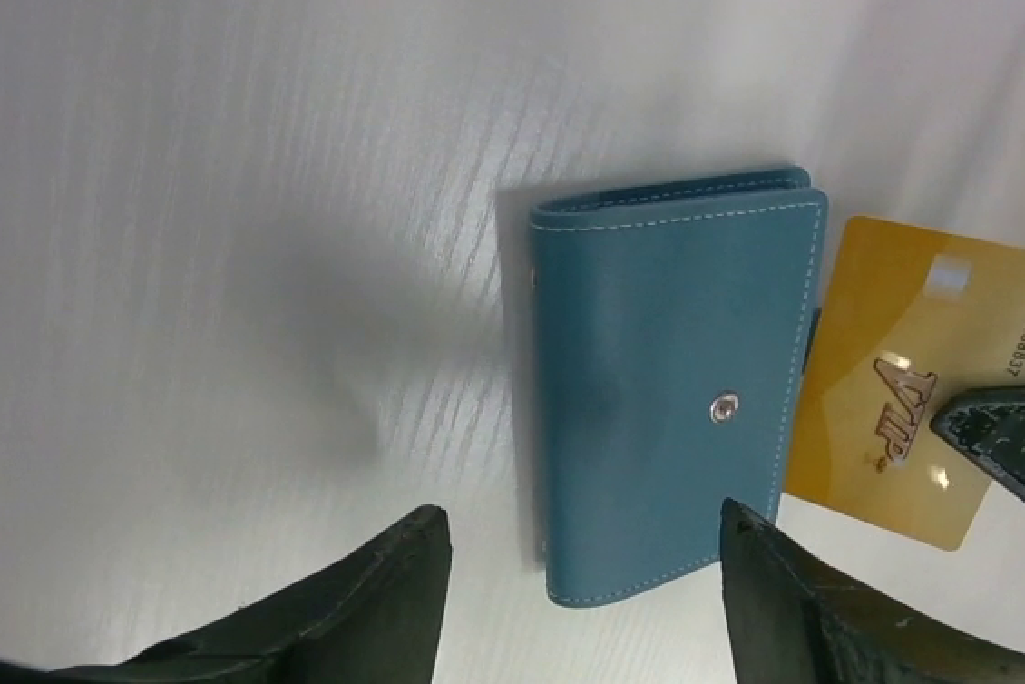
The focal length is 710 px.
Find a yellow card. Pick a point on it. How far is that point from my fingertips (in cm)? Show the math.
Where the fingertips would meet: at (581, 522), depth ~ 14.9 cm
Yellow card: at (933, 312), depth ~ 17.3 cm
Forward = object depth - fingertip depth = 17.3 - 14.9 = 2.4 cm
Right of the fingertips ~ 8.7 cm
Down from the fingertips ~ -4.8 cm
Total distance = sqrt(forward**2 + right**2 + down**2) = sqrt(2.4**2 + 8.7**2 + (-4.8)**2) = 10.2 cm
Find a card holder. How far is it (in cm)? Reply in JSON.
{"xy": [673, 289], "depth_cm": 15.7}
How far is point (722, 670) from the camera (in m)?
0.27
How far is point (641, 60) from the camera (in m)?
0.15
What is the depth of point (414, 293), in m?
0.15
